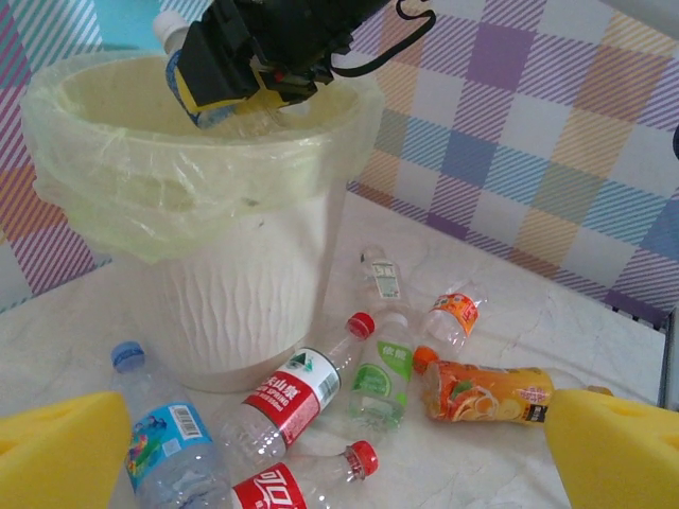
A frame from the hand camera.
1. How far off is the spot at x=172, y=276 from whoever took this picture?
35.0 cm
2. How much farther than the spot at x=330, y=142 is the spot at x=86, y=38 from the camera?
17.2 cm
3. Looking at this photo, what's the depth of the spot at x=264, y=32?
29.4 cm
